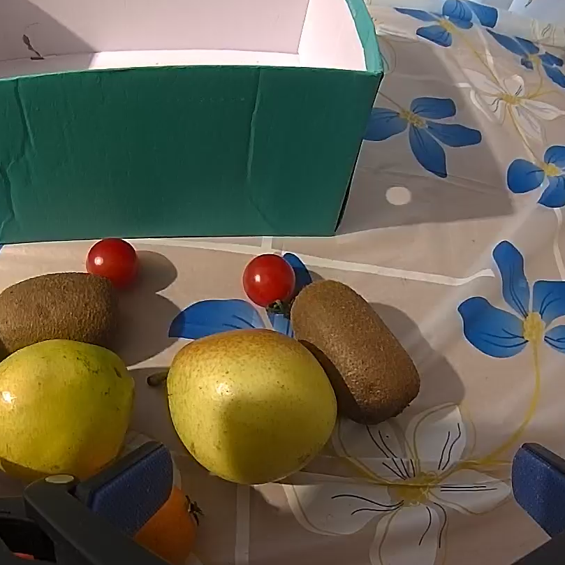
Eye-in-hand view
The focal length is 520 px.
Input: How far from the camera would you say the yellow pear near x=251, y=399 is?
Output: Somewhere near 7.1 in.
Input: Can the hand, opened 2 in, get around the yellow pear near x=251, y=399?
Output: No.
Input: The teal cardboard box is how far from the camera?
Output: The depth is 7.1 in.
